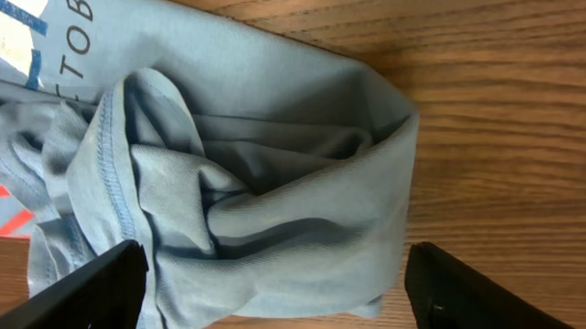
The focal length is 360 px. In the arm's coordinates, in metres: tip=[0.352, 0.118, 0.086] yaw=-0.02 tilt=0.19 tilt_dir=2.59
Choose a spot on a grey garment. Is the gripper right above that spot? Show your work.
Grey garment: at (260, 201)
Where the gripper would land: (303, 152)
Error right in the image ≈ -0.015 m
Error up in the image ≈ -0.012 m
Image right, in the arm's axes = (cos(yaw), sin(yaw)) = (cos(-0.02), sin(-0.02)) = (1.000, -0.020)
Image up, in the arm's axes = (-sin(yaw), cos(yaw)) = (0.020, 1.000)
Move = error right × image right + error up × image up = -0.015 × (1.000, -0.020) + (-0.012) × (0.020, 1.000) = (-0.015, -0.012) m
New position = tip + move = (0.352, 0.118) + (-0.015, -0.012) = (0.337, 0.106) m
Distance to move = √((-0.015)² + (-0.012)²) = 0.019 m
Lined up (within 0.02 m)? 0.019 < 0.02, so yes
